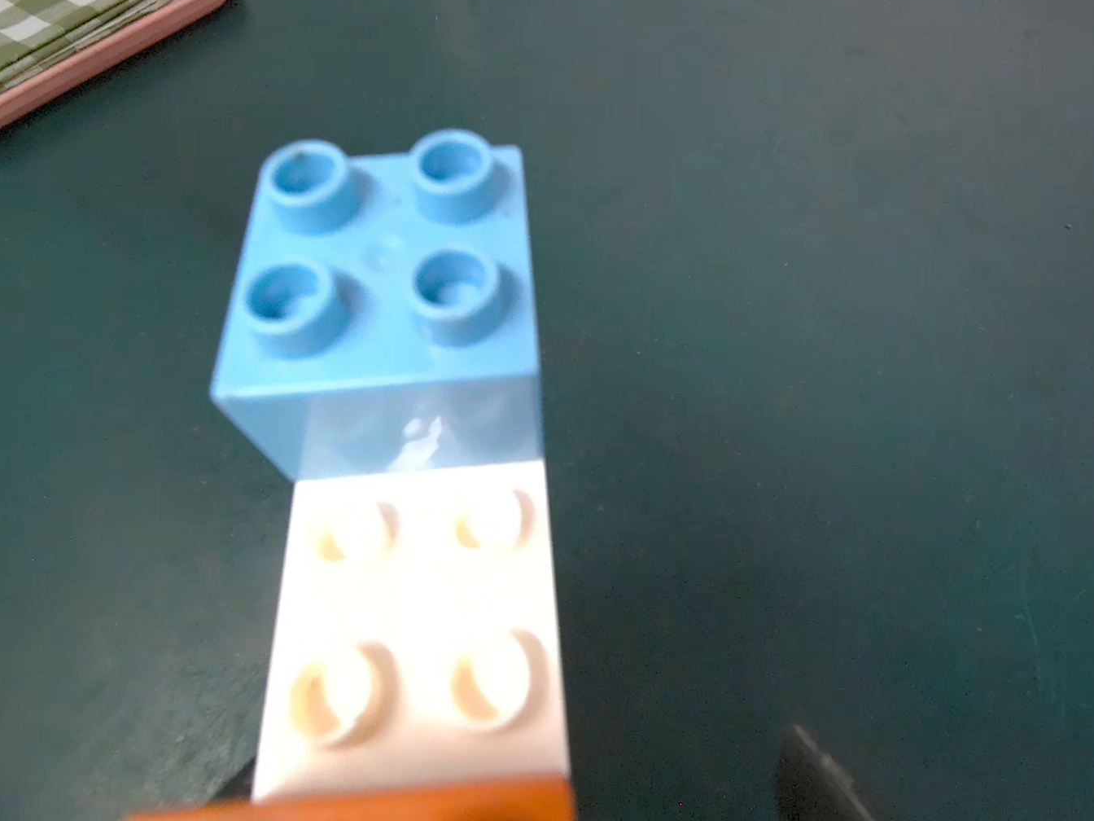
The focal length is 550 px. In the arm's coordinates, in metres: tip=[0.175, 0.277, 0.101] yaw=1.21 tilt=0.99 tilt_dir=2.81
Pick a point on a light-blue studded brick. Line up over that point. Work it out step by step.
Light-blue studded brick: at (375, 362)
Going straight down, the gripper lands at: (529, 767)
Gap right in the picture ≈ -0.013 m
Gap up in the picture ≈ 0.032 m
Picture right, in the arm's axes = (cos(yaw), sin(yaw)) = (cos(1.21), sin(1.21)) = (0.353, 0.936)
Picture up, in the arm's axes = (-sin(yaw), cos(yaw)) = (-0.936, 0.353)
Move = gap right * picture right + gap up * picture up = -0.013 * (0.353, 0.936) + 0.032 * (-0.936, 0.353) = (-0.035, -0.001) m
Target = tip + move = (0.175, 0.277) + (-0.035, -0.001) = (0.140, 0.276) m
Distance to move = sqrt((-0.035)^2 + (-0.001)^2) = 0.035 m
Lined up already (within 0.02 m)? 0.035 >= 0.02, so no
